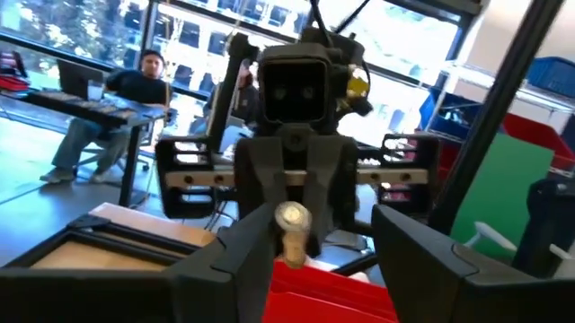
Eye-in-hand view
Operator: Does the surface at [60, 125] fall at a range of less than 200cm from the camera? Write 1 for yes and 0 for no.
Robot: 0
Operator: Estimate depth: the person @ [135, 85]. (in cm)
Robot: 222.2cm
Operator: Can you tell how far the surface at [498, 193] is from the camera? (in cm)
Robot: 189.3cm
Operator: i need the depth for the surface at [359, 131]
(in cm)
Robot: 320.5cm
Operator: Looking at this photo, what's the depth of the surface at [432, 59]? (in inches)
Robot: 117.6in
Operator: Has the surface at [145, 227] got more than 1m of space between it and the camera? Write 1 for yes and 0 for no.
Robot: 0
